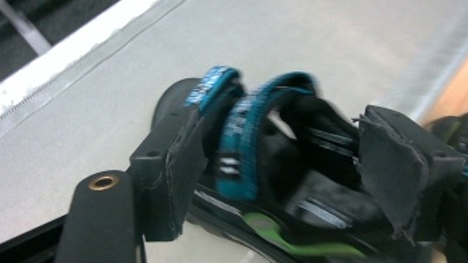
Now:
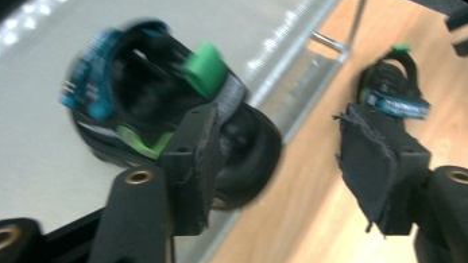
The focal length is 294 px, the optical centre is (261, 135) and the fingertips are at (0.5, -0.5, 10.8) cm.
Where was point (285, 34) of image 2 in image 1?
[405, 91]
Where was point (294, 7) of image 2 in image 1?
[413, 60]
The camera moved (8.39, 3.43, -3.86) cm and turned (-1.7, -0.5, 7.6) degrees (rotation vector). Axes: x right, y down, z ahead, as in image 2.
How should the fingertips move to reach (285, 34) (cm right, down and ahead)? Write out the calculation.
In image 1: (405, 91)
Lens distortion: small
Without the rotation = (405, 91) rotated by (1.7, 0.5, -7.6) degrees = (401, 63)
Shift in x = 401 − 285 = 116 px
Pixels from centre = 401 − 261 = 140 px
Depth = (focal length × move right − pixels from centre × move ahead) ÷ shift = (294 × 8.39 − 140 × (-3.86)) ÷ 116 = (2466.66 − (-540.4)) ÷ 116 = 3007.06 ÷ 116 = 25.9 cm
Right of the camera = (x − centre x) × depth ÷ focal length = (285 − 261) × 25.9 ÷ 294 = 2.1 cm
Down from the camera = (y − centre y) × depth ÷ focal length = (34 − 135) × 25.9 ÷ 294 = -8.9 cm
From the fingertips = (right, down, depth) − fingertips = (2.1, -8.9, 25.9) − (0.5, -0.5, 10.8) = (1.6, -8.4, 15.1) cm
If I closed now, would that point be between the fingertips? no
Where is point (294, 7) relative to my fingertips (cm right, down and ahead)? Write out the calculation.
In image 1: (413, 60)
Lens distortion: small
Without the rotation = (413, 60) rotated by (1.7, 0.5, -7.6) degrees = (406, 30)
Shift in x = 406 − 294 = 112 px
Pixels from centre = 406 − 261 = 145 px
Depth = (focal length × move right − pixels from centre × move ahead) ÷ shift = (294 × 8.39 − 145 × (-3.86)) ÷ 112 = (2466.66 − (-559.7)) ÷ 112 = 3026.36 ÷ 112 = 27.0 cm
Right of the camera = (x − centre x) × depth ÷ focal length = (294 − 261) × 27.0 ÷ 294 = 3.0 cm
Down from the camera = (y − centre y) × depth ÷ focal length = (7 − 135) × 27.0 ÷ 294 = -11.8 cm
From the fingertips = (right, down, depth) − fingertips = (3.0, -11.8, 27.0) − (0.5, -0.5, 10.8) = (2.5, -11.3, 16.2) cm
If I closed now, would that point be between the fingertips? no
